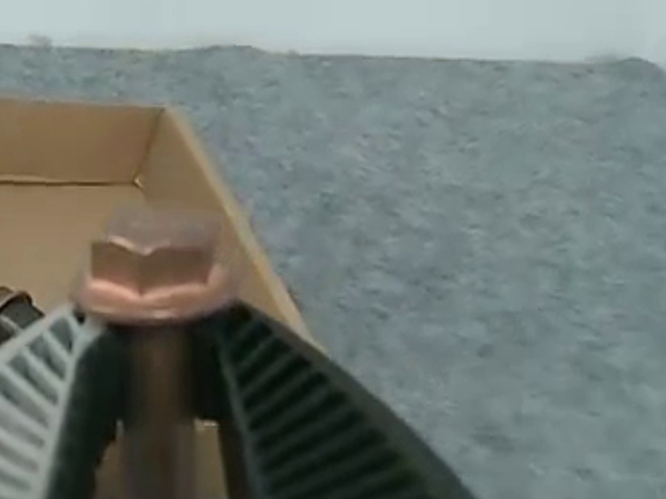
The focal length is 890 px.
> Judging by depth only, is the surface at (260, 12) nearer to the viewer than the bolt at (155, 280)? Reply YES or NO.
NO.
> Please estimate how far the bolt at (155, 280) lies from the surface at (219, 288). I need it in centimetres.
~0.8 cm
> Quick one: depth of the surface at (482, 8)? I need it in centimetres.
It's about 66.4 cm away.
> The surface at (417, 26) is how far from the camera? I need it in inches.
The surface at (417, 26) sits about 25.4 in away.
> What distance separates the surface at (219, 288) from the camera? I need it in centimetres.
Roughly 11.5 cm from the viewpoint.
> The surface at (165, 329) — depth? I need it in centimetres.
It's 11.2 cm away.
